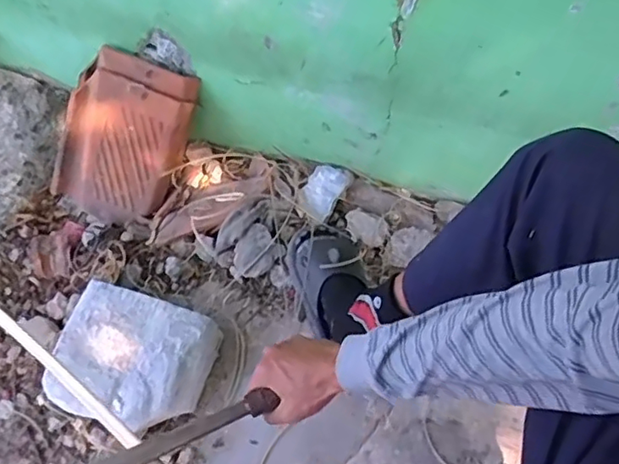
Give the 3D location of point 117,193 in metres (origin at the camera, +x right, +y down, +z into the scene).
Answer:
(-0.374, -0.077, 1.140)

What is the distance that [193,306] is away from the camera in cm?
106.9

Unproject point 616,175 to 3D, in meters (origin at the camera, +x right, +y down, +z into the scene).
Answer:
(0.329, -0.061, 0.612)

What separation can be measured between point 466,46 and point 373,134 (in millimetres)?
263

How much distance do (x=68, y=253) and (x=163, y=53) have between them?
0.411m

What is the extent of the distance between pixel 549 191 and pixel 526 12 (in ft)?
0.843

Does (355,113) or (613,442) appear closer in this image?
(613,442)

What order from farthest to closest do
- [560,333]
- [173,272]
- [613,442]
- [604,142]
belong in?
[173,272] > [604,142] > [613,442] > [560,333]

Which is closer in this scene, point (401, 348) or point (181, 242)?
point (401, 348)

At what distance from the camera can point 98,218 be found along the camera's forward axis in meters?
1.159

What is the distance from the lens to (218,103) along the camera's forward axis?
1087mm

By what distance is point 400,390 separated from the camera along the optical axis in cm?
61.3

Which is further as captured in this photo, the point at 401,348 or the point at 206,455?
the point at 206,455

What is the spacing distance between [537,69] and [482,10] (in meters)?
0.122

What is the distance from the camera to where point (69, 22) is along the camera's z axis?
3.357ft

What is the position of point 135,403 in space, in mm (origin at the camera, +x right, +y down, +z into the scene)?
(-262, 257, 908)

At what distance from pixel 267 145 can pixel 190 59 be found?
8.92 inches

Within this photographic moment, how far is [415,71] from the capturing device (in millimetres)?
862

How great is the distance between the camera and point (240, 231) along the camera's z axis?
1.080 metres

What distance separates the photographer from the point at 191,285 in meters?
1.099

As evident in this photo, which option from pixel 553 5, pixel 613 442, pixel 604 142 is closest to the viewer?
pixel 613 442

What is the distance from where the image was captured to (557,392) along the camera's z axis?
1.731 ft

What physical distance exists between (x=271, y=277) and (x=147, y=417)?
1.039 ft
